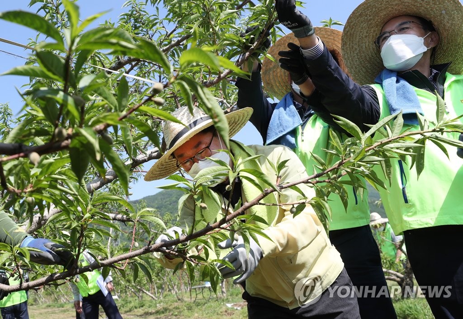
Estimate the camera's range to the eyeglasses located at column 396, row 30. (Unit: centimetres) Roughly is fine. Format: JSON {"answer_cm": 218}
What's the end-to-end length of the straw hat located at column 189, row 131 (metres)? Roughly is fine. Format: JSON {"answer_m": 0.38}
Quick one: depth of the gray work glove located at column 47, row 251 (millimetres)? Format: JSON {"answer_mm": 1809}
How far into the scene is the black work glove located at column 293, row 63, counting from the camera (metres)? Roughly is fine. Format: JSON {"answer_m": 2.02}
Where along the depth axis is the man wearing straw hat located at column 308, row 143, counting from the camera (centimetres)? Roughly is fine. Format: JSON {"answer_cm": 224}
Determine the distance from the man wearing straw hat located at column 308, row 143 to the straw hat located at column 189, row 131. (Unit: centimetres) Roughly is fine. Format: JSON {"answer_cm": 51}
